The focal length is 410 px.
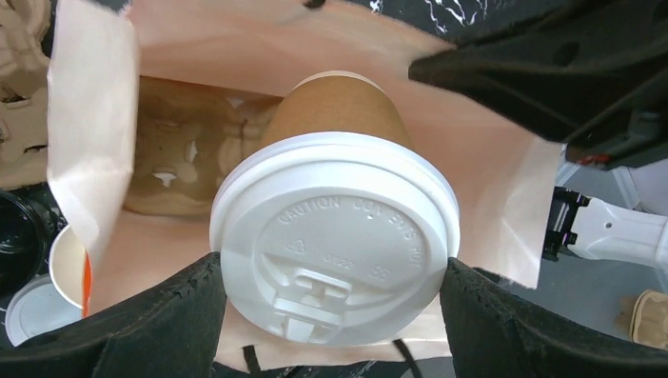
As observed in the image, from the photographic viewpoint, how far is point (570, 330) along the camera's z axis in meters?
0.074

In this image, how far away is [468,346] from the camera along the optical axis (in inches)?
4.16

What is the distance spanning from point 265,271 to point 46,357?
0.086 m

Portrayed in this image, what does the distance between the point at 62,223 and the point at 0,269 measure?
64 millimetres

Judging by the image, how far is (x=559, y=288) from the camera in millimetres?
682

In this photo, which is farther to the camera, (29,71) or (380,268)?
(29,71)

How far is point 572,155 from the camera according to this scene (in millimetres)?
182

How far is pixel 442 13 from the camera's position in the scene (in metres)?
0.566

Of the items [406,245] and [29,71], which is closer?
[406,245]

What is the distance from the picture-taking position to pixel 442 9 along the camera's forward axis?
1.855 ft

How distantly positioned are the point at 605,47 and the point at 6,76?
0.417 meters

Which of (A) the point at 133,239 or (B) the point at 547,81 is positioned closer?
(B) the point at 547,81

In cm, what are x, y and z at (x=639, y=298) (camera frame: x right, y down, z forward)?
(56.8, 20.3, 73.8)

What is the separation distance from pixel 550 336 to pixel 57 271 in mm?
367

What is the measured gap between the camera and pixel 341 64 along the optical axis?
0.664 feet

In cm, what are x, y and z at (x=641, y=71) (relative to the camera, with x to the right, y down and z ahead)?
(9.6, -3.7, 12.7)

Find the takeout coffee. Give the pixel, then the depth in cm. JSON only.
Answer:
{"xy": [334, 233], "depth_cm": 12.9}

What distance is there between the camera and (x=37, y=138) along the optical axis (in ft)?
1.252
